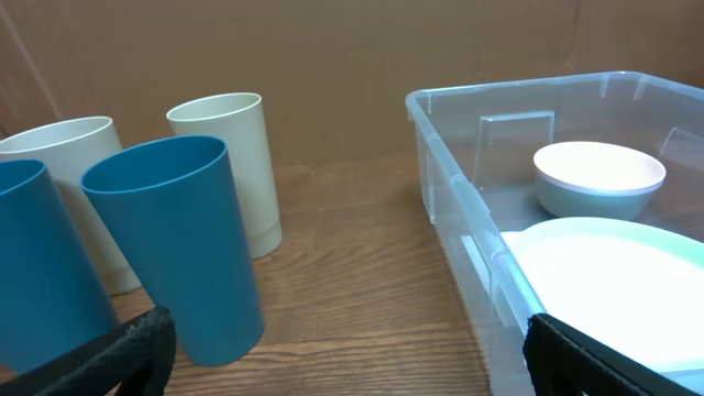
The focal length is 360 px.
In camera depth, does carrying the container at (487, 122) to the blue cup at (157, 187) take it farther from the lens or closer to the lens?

Closer

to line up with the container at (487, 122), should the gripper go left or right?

Right

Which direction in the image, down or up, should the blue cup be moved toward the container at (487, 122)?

Up

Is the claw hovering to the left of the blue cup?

No

